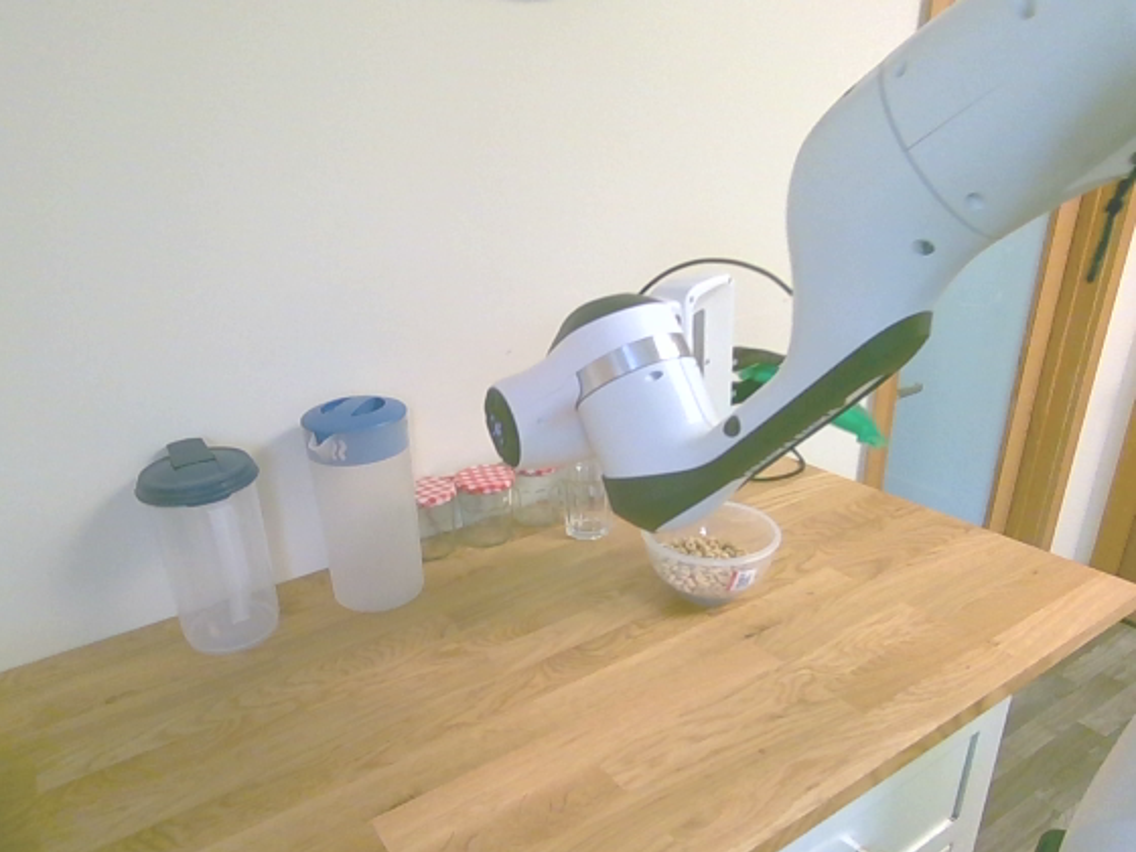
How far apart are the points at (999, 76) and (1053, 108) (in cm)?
2.7
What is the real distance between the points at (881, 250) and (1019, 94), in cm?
8.6
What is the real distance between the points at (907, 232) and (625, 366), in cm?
21.1
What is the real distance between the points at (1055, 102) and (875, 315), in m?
0.121
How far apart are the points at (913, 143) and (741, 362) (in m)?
0.403
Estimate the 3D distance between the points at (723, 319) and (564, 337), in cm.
20.1
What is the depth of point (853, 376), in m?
0.456
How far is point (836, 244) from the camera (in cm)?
42.6
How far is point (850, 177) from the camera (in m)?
0.408
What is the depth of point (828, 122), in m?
0.424
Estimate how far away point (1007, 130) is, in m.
0.356
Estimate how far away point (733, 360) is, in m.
0.772
